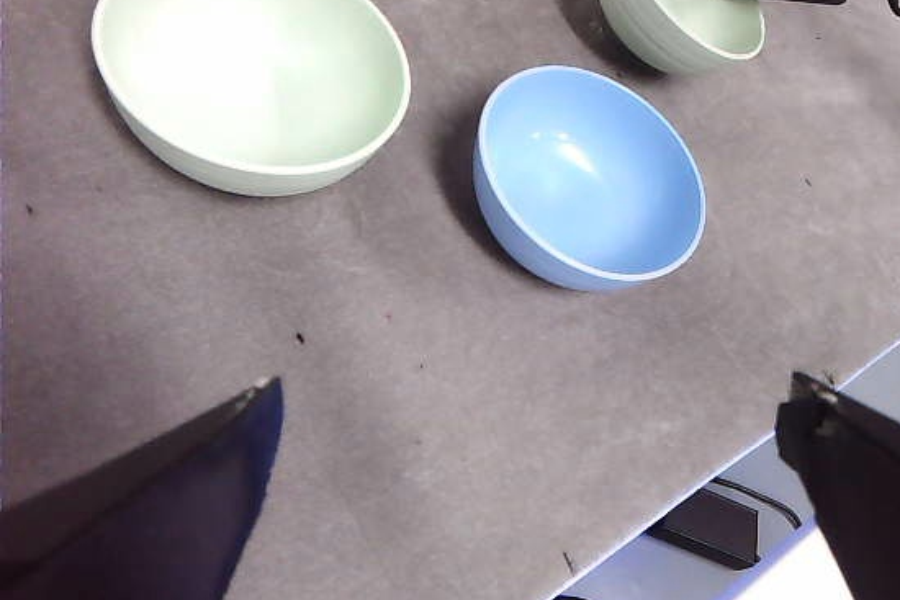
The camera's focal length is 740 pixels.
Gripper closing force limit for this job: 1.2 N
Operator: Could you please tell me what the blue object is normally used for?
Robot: It is a bowl, normally used for holding or serving food.
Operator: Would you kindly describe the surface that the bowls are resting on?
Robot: A greyish-brown, slightly wrinkled covering.
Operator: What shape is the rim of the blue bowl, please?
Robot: Round, like a circle.
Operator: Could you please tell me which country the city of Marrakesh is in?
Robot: Marrakesh is in Morocco.
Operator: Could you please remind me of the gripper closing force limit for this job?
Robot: 1.2 N.
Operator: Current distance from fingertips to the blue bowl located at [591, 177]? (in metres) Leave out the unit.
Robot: 0.331
